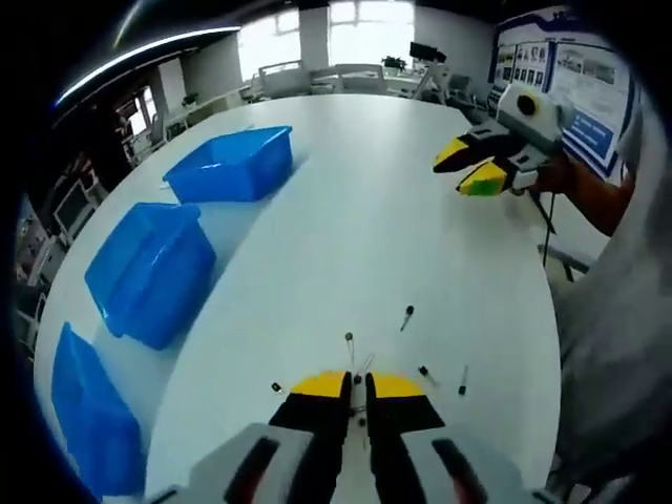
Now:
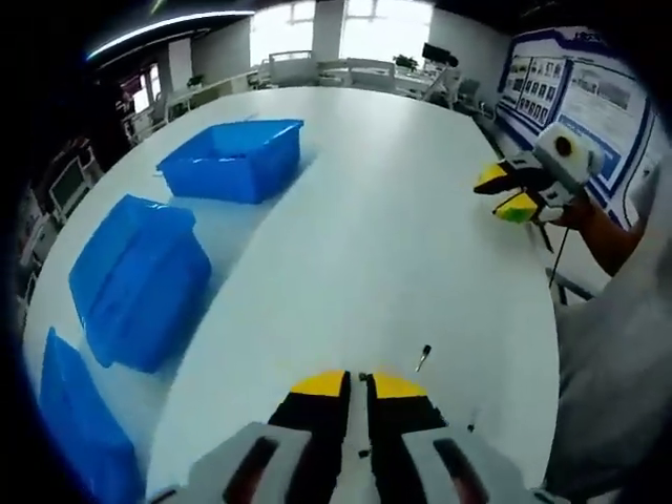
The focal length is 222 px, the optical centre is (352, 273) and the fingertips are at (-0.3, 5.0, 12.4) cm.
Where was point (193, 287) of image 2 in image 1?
[199, 272]
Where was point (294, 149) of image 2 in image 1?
[286, 152]
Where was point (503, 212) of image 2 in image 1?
[467, 187]
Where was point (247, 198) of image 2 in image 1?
[245, 197]
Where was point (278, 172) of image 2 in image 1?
[273, 173]
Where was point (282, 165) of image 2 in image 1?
[277, 166]
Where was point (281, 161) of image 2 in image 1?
[275, 163]
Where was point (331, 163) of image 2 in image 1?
[323, 162]
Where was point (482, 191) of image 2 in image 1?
[446, 170]
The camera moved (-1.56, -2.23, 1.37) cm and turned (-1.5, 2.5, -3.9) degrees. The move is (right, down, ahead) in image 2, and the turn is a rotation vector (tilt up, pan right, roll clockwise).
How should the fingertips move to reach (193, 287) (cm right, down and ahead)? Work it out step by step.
In image 1: (199, 272)
Lens distortion: too large to triangulate
Estimated depth ≈ 13.4 cm
Right of the camera ≈ -11.8 cm
Down from the camera ≈ 1.0 cm
Offset = (right, down, depth) - fingertips = (-11.8, 1.0, 13.4) - (-0.3, 5.0, 12.4) = (-11.5, -4.0, 1.0) cm
Would the fingertips close on that exact spot? no
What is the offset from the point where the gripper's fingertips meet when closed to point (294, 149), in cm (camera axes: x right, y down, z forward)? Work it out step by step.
In image 1: (286, 152)
Lens distortion: too large to triangulate
Estimated depth ≈ 22.2 cm
Right of the camera ≈ -6.7 cm
Down from the camera ≈ -14.3 cm
Offset = (right, down, depth) - fingertips = (-6.7, -14.3, 22.2) - (-0.3, 5.0, 12.4) = (-6.4, -19.3, 9.8) cm
Would the fingertips close on that exact spot? no
